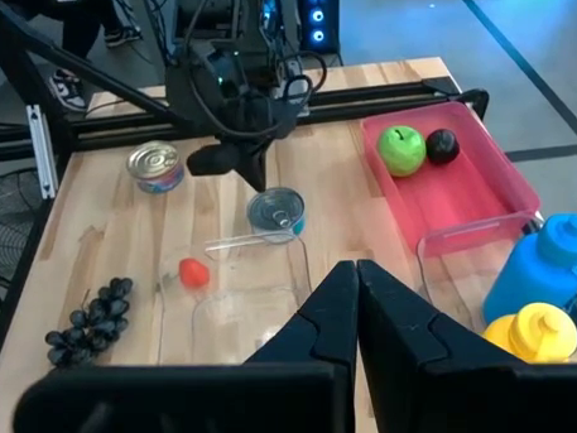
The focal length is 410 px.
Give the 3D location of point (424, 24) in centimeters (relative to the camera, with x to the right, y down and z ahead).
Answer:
(96.3, -135.6, 280.4)

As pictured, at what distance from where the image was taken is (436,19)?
9.332ft

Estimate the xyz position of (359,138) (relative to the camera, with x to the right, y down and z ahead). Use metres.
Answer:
(0.132, -0.145, 0.752)

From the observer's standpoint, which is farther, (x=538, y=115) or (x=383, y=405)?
(x=538, y=115)

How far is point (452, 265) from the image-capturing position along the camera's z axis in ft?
1.84

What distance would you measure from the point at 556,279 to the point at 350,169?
15.09 inches

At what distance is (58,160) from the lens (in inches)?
30.24

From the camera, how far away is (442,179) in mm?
664

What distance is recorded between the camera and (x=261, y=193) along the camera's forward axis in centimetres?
64.1

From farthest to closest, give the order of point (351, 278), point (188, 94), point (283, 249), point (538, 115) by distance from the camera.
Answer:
1. point (538, 115)
2. point (283, 249)
3. point (188, 94)
4. point (351, 278)

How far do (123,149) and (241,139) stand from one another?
1.184ft

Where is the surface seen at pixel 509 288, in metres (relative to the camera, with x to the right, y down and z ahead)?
(0.244, 0.079, 0.433)

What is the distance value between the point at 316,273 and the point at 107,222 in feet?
1.12

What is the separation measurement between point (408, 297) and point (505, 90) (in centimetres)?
258.4

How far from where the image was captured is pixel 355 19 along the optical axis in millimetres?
2944

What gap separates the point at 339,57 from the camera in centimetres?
254.2

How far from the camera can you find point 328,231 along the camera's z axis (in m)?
0.62

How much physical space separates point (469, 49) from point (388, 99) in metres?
2.17

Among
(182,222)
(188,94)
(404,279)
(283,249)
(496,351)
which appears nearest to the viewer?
(496,351)

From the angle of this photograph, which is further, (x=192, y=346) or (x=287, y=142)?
(x=287, y=142)

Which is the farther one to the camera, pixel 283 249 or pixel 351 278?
pixel 283 249

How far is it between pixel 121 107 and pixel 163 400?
0.90m

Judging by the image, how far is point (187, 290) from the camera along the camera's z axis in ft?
1.89
